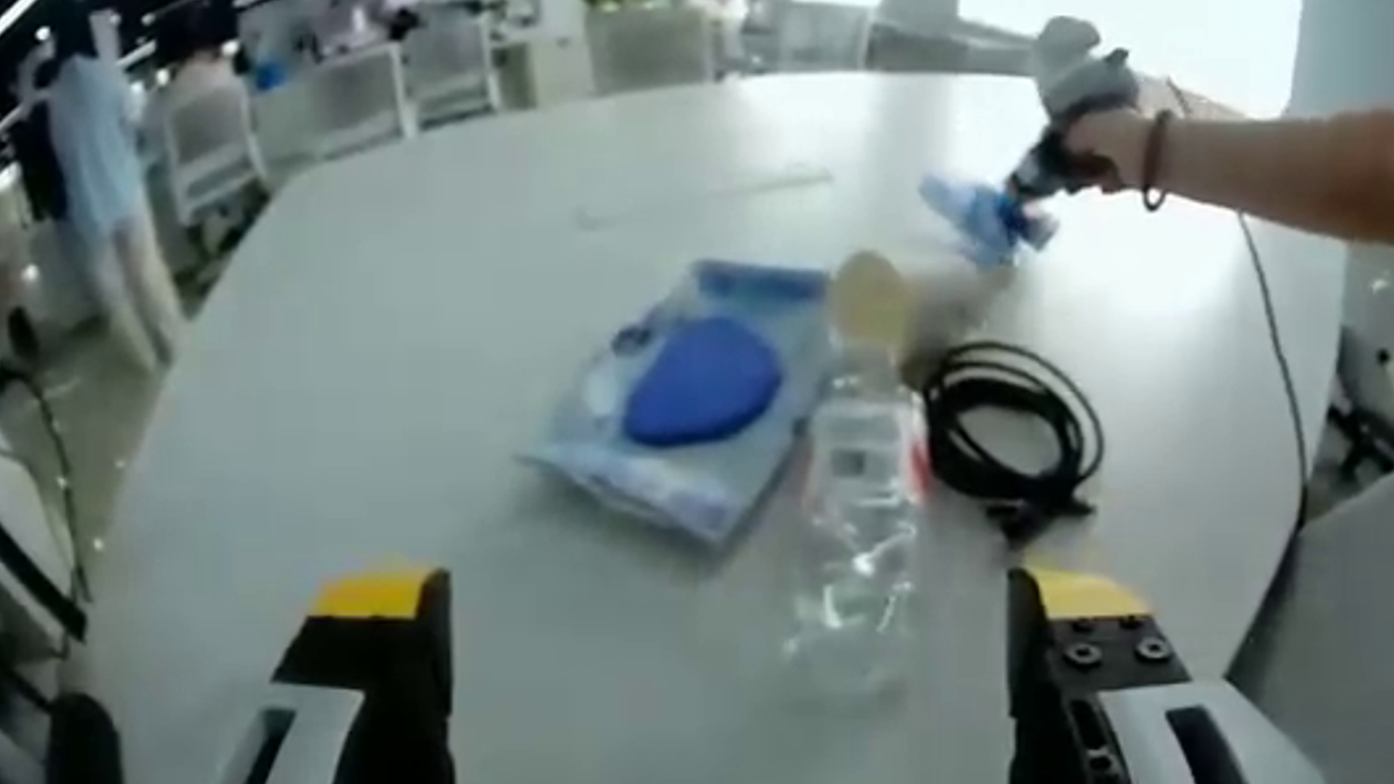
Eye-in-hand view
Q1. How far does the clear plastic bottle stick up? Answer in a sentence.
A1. It's 5.3 centimetres tall.

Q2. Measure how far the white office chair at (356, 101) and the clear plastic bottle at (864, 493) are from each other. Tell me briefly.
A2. Just about 240.9 centimetres.

